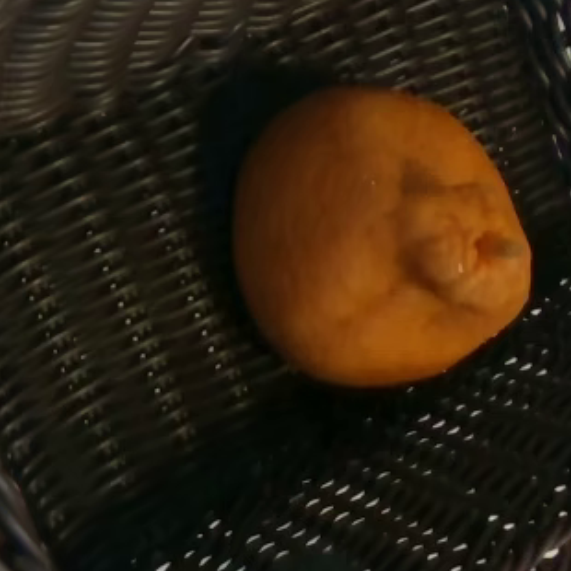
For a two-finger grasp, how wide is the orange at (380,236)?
around 90 mm
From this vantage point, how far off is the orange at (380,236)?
around 288 mm
